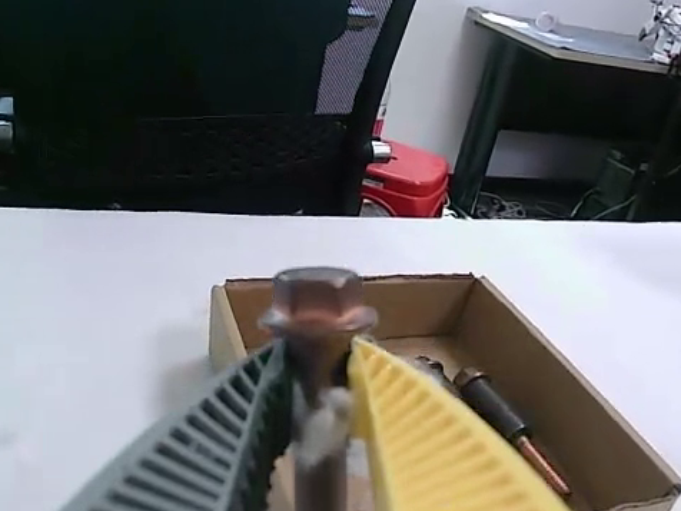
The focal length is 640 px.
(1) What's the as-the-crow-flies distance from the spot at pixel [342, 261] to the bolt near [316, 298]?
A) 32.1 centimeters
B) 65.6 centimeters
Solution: A) 32.1 centimeters
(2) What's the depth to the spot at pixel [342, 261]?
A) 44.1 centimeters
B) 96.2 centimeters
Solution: A) 44.1 centimeters
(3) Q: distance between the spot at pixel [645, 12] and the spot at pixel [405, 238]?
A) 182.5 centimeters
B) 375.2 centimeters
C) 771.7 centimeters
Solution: A) 182.5 centimeters
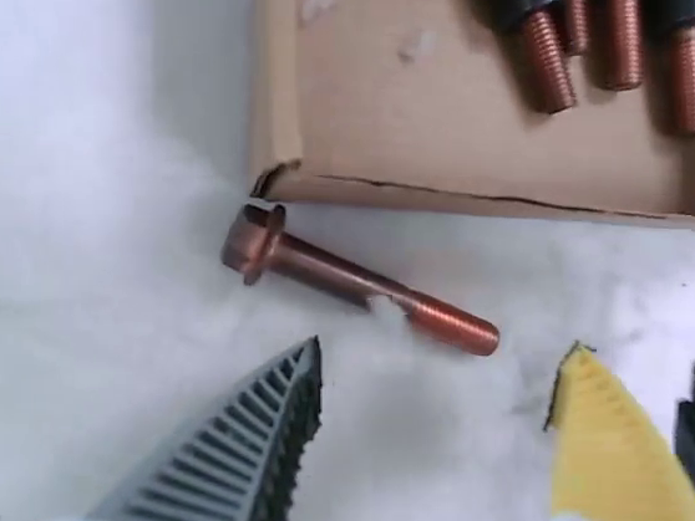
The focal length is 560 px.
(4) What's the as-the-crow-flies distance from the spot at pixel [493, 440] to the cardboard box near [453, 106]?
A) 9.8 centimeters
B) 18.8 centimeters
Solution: A) 9.8 centimeters
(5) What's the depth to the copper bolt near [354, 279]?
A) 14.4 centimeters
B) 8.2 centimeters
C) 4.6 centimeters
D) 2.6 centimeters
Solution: A) 14.4 centimeters
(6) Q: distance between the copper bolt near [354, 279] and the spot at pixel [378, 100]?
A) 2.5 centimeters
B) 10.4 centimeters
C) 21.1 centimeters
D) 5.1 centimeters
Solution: D) 5.1 centimeters
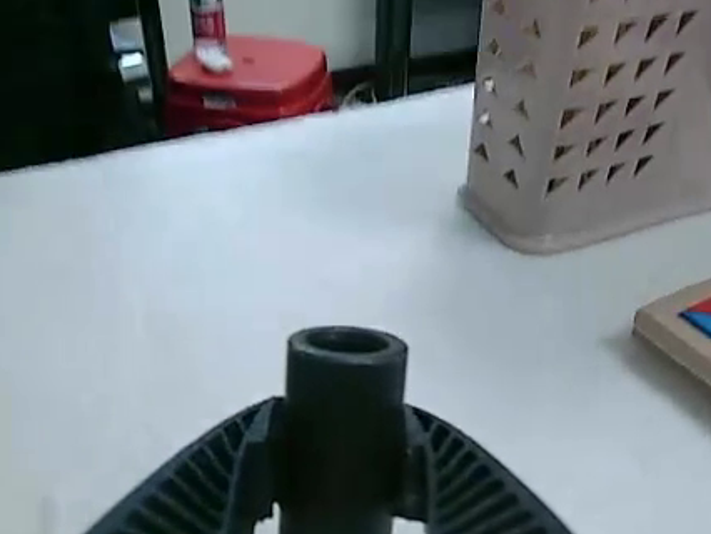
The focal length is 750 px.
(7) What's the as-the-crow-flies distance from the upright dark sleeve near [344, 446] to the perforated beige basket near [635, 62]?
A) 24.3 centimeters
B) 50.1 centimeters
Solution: A) 24.3 centimeters
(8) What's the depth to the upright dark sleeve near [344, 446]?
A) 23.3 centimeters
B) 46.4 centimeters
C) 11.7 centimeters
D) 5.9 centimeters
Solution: C) 11.7 centimeters
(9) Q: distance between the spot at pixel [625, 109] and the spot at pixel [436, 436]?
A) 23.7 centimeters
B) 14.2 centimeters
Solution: A) 23.7 centimeters
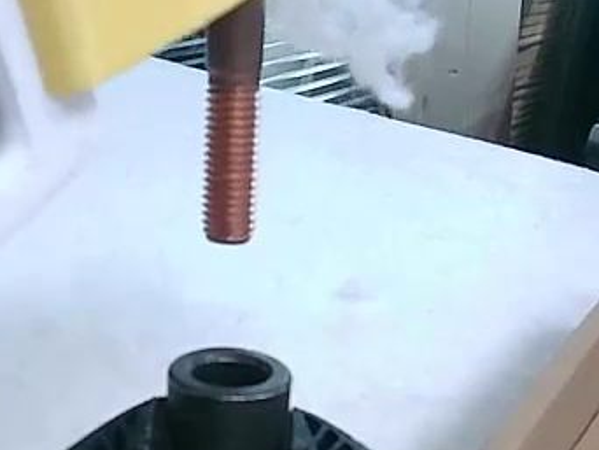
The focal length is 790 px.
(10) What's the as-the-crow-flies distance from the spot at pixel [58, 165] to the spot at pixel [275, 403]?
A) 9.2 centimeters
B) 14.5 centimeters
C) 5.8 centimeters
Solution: C) 5.8 centimeters
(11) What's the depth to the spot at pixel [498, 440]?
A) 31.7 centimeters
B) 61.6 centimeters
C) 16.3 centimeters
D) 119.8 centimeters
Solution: C) 16.3 centimeters
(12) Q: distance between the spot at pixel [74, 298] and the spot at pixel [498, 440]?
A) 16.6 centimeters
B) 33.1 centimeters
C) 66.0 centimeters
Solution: A) 16.6 centimeters
